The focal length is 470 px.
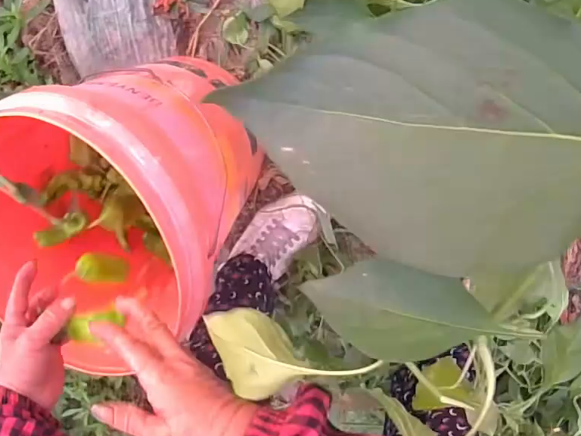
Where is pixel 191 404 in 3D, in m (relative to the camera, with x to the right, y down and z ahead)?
(-0.064, 0.121, 0.282)

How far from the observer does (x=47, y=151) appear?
22.74 inches

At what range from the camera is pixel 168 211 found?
1.208 ft

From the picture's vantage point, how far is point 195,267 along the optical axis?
1.302 feet

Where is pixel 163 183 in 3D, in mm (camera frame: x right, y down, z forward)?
(-102, -28, 366)

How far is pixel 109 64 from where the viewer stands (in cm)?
64.9

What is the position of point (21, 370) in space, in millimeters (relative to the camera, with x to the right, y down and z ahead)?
(-215, 122, 316)

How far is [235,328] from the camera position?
285mm

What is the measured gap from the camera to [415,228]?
117 millimetres

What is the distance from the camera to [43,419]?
308 mm

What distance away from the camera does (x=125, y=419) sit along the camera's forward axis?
289 millimetres

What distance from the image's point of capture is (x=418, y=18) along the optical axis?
119 mm

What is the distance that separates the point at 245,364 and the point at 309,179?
0.17 metres
